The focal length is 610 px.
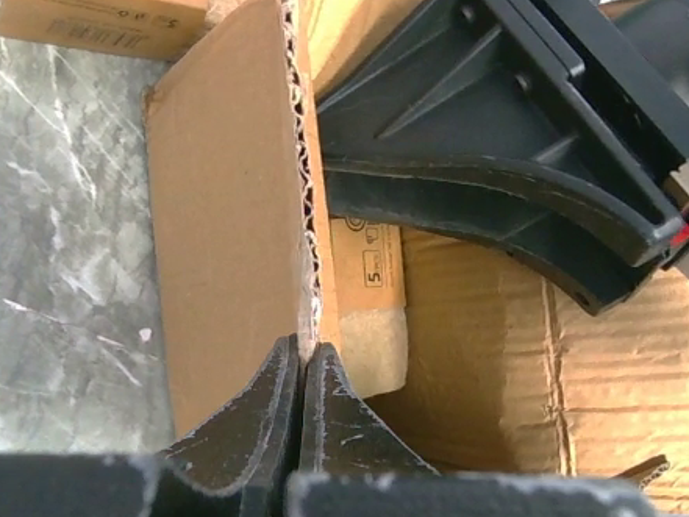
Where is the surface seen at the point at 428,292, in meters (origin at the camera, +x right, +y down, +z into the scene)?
(0.041, 0.017, 0.297)

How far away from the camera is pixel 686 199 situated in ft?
0.533

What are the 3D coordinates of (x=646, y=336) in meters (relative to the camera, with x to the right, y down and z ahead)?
(0.118, 0.031, 0.239)

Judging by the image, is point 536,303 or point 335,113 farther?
point 536,303

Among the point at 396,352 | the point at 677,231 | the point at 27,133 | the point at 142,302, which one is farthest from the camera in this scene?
the point at 396,352

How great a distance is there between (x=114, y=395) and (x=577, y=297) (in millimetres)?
199

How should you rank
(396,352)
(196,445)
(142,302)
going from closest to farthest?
(196,445) → (142,302) → (396,352)

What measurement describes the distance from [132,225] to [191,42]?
89 mm

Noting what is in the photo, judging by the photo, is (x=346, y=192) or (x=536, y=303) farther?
(x=536, y=303)

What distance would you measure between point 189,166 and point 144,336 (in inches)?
3.53

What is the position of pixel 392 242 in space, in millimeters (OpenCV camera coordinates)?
(24, -7, 302)

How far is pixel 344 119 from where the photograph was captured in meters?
0.198

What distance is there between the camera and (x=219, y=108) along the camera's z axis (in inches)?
8.54

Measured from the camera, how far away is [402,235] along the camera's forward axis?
1.004 ft

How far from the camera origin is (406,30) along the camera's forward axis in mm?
193

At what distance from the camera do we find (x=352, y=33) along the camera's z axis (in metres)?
0.198

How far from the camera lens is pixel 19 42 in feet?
0.859

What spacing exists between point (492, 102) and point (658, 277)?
0.346ft

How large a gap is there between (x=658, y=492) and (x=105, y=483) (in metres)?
0.252

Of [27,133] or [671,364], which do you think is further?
[27,133]

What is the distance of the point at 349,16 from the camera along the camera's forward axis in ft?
0.640

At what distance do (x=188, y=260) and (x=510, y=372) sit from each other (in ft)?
0.473

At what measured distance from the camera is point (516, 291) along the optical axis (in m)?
0.262
